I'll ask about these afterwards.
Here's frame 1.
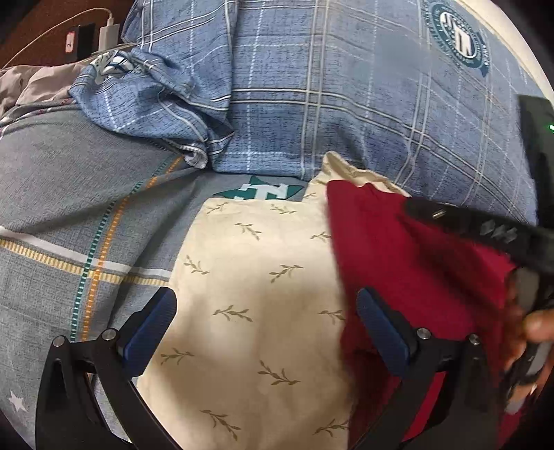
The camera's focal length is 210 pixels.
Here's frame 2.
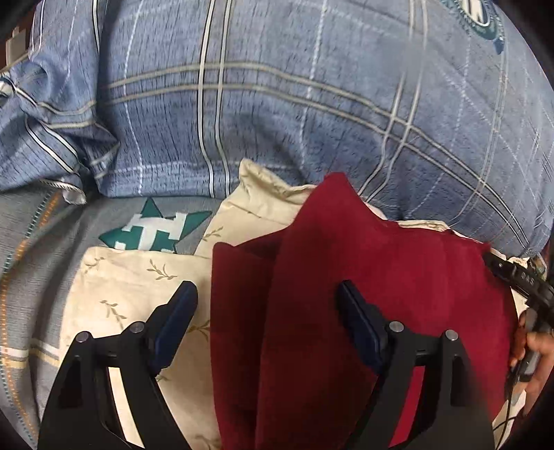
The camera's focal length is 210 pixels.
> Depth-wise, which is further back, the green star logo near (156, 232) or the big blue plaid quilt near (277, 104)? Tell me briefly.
I'd go with the green star logo.
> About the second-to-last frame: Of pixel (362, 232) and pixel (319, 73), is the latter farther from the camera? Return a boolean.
True
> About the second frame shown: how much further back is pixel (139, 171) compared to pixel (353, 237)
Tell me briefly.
It's 4.8cm farther away.
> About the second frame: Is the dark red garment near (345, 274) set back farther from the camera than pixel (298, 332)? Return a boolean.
True
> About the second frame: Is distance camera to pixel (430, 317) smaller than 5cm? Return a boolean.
False
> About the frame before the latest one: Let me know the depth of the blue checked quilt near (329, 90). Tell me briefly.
20.5cm, roughly.
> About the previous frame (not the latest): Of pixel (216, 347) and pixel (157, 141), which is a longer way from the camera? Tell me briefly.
Pixel (157, 141) is the more distant one.
